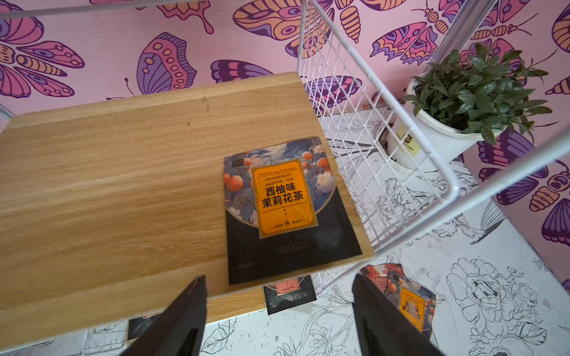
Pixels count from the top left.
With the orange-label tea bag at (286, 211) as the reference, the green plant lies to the right in the picture.
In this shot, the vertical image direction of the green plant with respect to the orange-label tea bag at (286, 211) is up.
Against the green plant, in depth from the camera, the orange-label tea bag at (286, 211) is closer.
